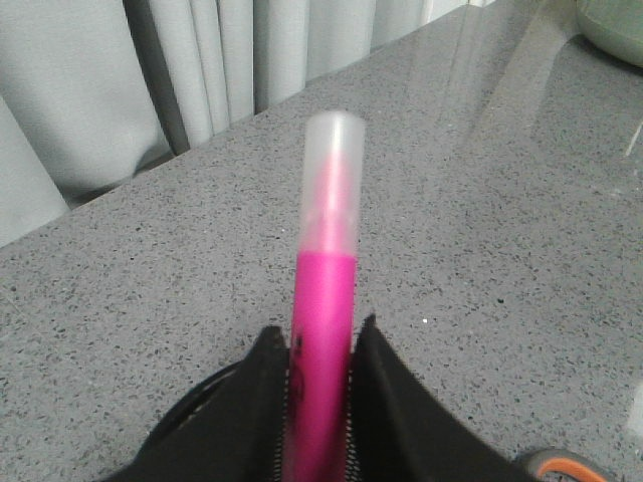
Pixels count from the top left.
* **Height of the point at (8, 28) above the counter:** 4.1 inches.
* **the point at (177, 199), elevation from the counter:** 0.0 inches.
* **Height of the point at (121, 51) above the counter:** 2.9 inches.
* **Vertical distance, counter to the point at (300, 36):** 1.8 inches.
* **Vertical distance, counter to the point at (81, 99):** 2.0 inches.
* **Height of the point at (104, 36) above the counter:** 3.4 inches.
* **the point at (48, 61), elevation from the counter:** 3.2 inches.
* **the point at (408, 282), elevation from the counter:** 0.0 inches.
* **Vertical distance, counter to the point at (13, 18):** 4.3 inches.
